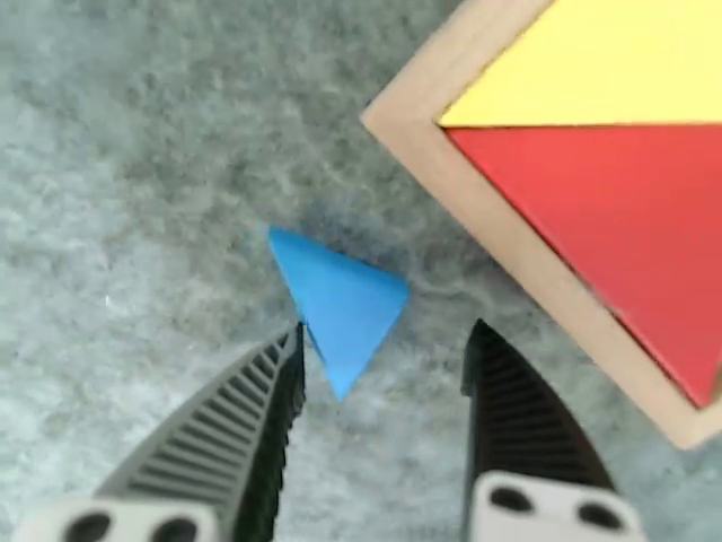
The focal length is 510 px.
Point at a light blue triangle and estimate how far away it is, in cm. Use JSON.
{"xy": [337, 299], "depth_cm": 10.7}
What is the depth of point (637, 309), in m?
0.109
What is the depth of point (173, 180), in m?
0.108
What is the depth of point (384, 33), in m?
0.097
